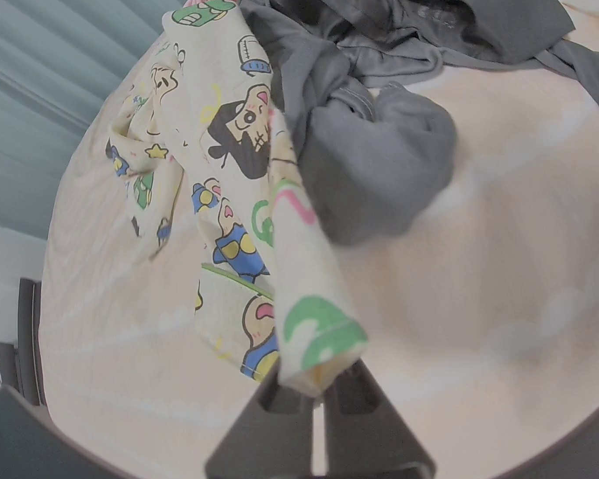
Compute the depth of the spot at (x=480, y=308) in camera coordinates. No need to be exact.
Roughly 8 cm from the viewpoint.

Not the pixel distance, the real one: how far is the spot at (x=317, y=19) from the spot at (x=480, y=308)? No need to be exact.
The distance is about 21 cm.

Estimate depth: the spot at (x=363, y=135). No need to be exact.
Its depth is about 9 cm.

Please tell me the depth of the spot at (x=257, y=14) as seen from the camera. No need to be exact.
Depth: 14 cm.

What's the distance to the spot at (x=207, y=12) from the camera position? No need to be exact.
Close to 9 cm.

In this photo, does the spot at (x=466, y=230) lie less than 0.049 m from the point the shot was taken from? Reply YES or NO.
NO

